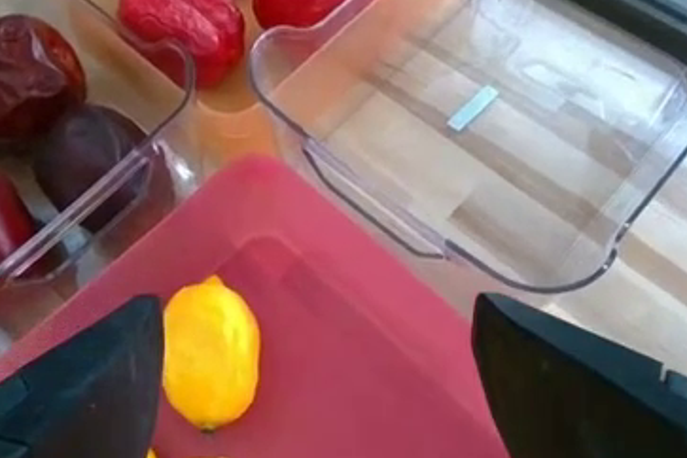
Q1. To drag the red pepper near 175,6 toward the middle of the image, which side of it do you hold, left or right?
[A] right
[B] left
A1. A

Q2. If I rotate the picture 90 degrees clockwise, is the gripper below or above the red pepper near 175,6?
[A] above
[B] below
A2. B

